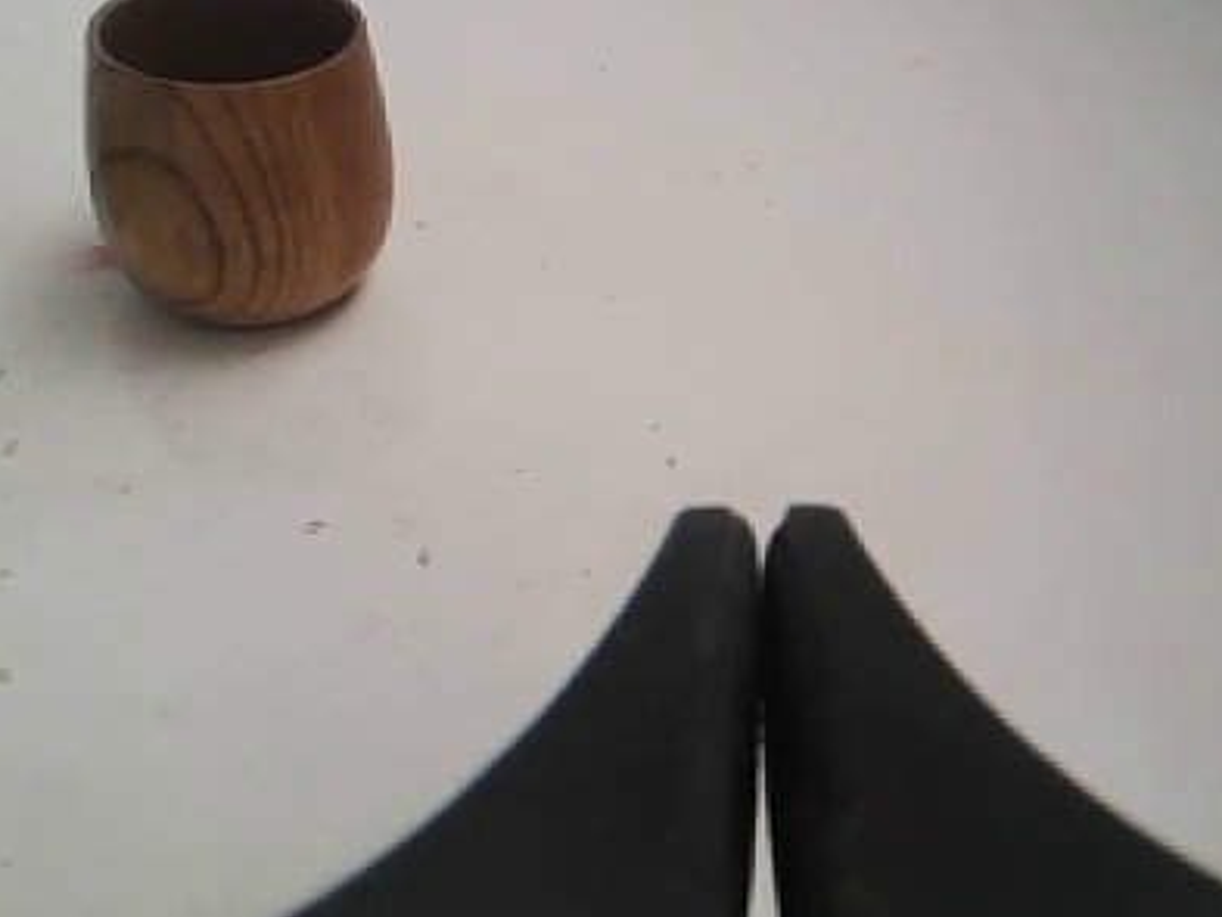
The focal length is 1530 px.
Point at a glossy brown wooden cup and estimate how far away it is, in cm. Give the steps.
Position in the image: (237, 150)
Edge pixels: (88, 147), (390, 147)
Apparent size = 390 - 88 = 302 px
Physical size ≈ 7.5 cm
Distance from the camera = focal length * physical size / apparent size = 1530 * 7.5 / 302 = 38.0 cm
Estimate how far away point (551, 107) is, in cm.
54.5
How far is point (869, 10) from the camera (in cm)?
64.2
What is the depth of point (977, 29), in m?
0.642
